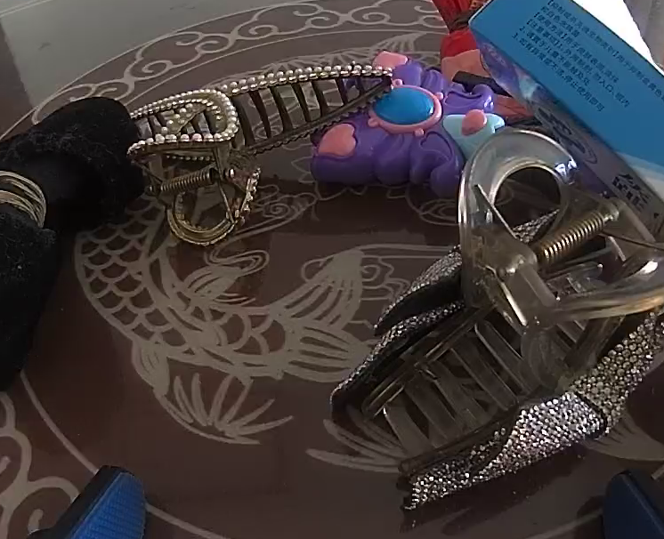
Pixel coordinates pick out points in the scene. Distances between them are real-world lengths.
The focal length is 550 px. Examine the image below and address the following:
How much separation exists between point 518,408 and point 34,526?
0.375ft

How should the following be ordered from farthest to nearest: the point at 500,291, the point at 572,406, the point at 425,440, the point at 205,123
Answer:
the point at 205,123 > the point at 425,440 > the point at 572,406 > the point at 500,291

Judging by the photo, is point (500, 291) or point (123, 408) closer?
point (500, 291)

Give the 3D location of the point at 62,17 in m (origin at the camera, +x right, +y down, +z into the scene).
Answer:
(-0.190, -0.180, 0.324)

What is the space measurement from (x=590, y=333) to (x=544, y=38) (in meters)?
0.055

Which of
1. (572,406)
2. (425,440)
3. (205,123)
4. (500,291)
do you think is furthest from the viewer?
(205,123)

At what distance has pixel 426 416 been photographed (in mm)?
119

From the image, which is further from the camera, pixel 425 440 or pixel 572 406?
pixel 425 440

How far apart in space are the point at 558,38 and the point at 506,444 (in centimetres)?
7.6

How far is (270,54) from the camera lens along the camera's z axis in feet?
0.796

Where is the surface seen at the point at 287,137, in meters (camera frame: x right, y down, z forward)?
(-0.014, -0.041, 0.166)

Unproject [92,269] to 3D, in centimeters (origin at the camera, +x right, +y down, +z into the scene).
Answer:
(-7.5, -0.1, 16.0)

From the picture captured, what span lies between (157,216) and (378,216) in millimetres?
72

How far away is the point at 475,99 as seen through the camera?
0.163m

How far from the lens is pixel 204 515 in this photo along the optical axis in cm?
11.0

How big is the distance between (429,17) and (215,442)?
23.9cm

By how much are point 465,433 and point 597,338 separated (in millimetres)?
36

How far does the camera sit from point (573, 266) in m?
0.082

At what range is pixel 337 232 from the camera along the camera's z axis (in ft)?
0.535

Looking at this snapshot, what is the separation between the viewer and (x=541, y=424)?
0.096 metres

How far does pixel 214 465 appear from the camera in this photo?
118 millimetres

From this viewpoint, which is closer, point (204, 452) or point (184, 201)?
point (204, 452)

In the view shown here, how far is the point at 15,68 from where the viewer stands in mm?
275
